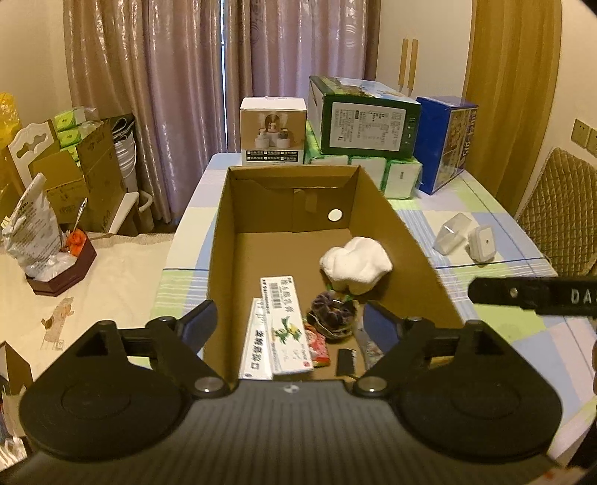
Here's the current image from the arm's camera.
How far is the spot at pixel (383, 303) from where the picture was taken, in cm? 36.7 centimeters
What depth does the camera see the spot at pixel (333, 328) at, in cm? 31.9 centimeters
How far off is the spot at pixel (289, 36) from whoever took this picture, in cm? 118.1 centimeters
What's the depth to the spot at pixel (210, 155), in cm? 158.0 centimeters
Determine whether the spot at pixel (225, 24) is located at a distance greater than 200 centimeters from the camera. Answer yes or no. no
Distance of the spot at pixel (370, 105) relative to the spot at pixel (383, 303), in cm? 36.2 centimeters
